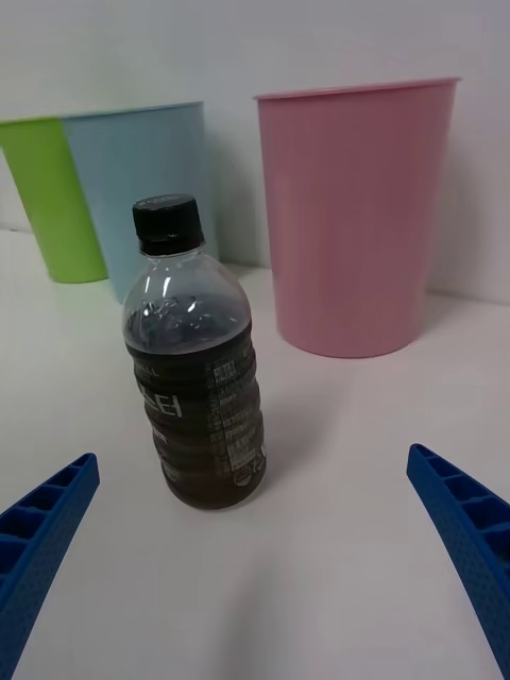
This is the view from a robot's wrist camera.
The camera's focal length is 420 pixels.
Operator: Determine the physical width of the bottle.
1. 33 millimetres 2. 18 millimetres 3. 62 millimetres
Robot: 3
